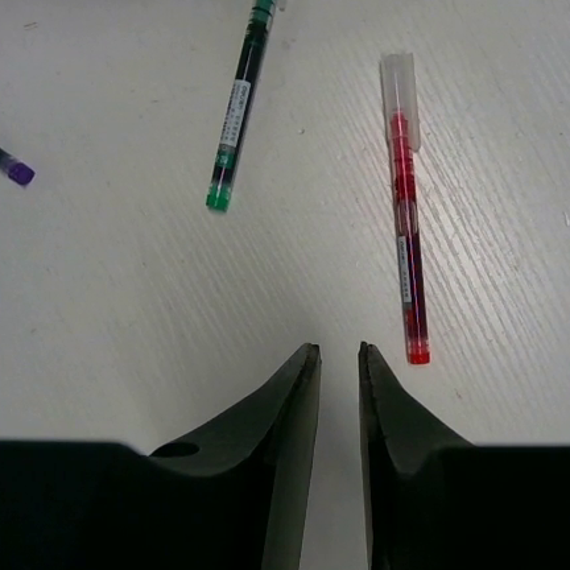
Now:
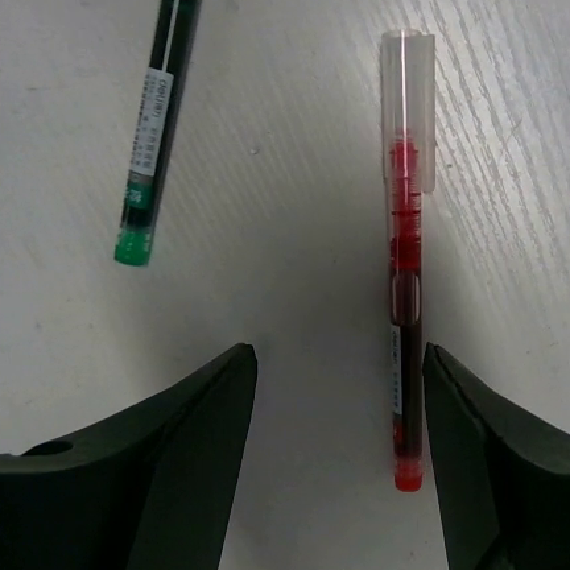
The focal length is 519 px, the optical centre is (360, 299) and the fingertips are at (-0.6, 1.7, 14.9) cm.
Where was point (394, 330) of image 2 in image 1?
[401, 240]
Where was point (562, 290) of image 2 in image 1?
[512, 210]
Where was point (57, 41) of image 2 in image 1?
[173, 71]
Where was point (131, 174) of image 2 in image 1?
[221, 146]
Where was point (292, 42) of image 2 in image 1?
[324, 65]
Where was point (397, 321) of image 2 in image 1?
[403, 233]
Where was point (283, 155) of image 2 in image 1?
[319, 133]
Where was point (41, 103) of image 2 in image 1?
[159, 110]
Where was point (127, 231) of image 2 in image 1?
[215, 185]
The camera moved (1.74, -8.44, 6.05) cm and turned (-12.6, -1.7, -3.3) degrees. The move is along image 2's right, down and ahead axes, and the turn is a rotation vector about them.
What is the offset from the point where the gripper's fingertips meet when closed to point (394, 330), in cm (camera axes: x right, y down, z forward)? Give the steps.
Match in image 1: (401, 240)
Lens distortion: small
Corrected for the turn = (401, 240) rotated by (12.6, 1.7, 3.3) degrees = (426, 122)
Parallax in y = 122 − 330 = -208 px
Pixels from centre = 122 − 299 = -177 px
Depth = (focal length × move down − pixels from centre × move ahead) / parallax = (519 × (-8.44) − (-177) × 6.05) / (-208) = (-4380.36 − (-1070.85)) / (-208) = -3309.51 / (-208) = 15.9 cm
Right of the camera = (x − centre x) × depth / focal length = (394 − 360) × 15.9 / 519 = 1.0 cm
Down from the camera = (y − centre y) × depth / focal length = (330 − 299) × 15.9 / 519 = 0.9 cm
From the fingertips = (right, down, depth) − fingertips = (1.0, 0.9, 15.9) − (-0.6, 1.7, 14.9) = (1.6, -0.8, 1.0) cm
Would the fingertips close on that exact spot? maybe
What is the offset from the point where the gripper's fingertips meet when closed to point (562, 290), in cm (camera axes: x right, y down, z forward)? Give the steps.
Match in image 1: (512, 210)
Lens distortion: small
Corrected for the turn = (512, 210) rotated by (12.6, 1.7, 3.3) degrees = (548, 95)
Parallax in y = 95 − 290 = -195 px
Pixels from centre = 95 − 299 = -204 px
Depth = (focal length × move down − pixels from centre × move ahead) / parallax = (519 × (-8.44) − (-204) × 6.05) / (-195) = (-4380.36 − (-1234.2)) / (-195) = -3146.16 / (-195) = 16.1 cm
Right of the camera = (x − centre x) × depth / focal length = (562 − 360) × 16.1 / 519 = 6.3 cm
Down from the camera = (y − centre y) × depth / focal length = (290 − 299) × 16.1 / 519 = -0.3 cm
From the fingertips = (right, down, depth) − fingertips = (6.3, -0.3, 16.1) − (-0.6, 1.7, 14.9) = (6.9, -2.0, 1.2) cm
Would the fingertips close on that exact spot? no
